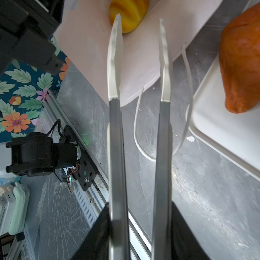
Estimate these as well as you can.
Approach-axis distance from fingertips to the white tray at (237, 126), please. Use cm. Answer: 12.0
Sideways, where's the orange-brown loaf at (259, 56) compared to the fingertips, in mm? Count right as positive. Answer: +130
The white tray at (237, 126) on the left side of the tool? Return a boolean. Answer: False
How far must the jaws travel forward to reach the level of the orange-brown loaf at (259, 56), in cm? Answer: 10.7
